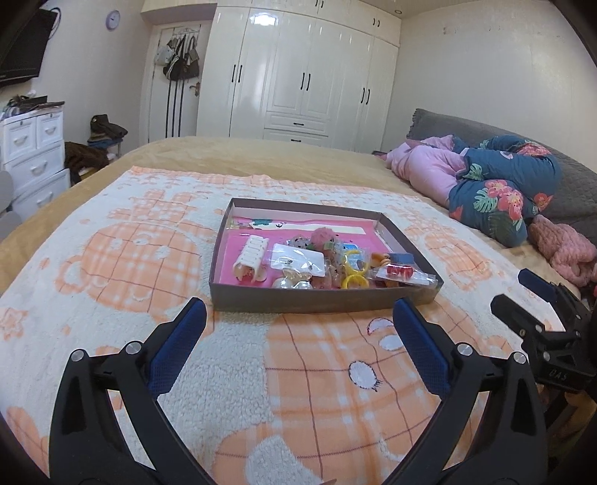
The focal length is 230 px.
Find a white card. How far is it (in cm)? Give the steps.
Position in the image: (296, 261)
Endpoints: (272, 255), (324, 264)
Span in pixels = sqrt((324 - 272)^2 + (264 - 255)^2) = 53 px
Actual span: about 6.3 cm
Depth = focal length * actual span / span in pixels = 230 * 6.3 / 53 = 27.3 cm
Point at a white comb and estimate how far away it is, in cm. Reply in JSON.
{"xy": [252, 257], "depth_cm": 25.5}
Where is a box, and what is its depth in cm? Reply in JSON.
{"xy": [324, 302], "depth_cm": 23.8}
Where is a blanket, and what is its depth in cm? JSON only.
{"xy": [111, 269], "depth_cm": 22.7}
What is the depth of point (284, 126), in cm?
246.2
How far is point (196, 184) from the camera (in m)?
0.527
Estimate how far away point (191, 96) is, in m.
2.389
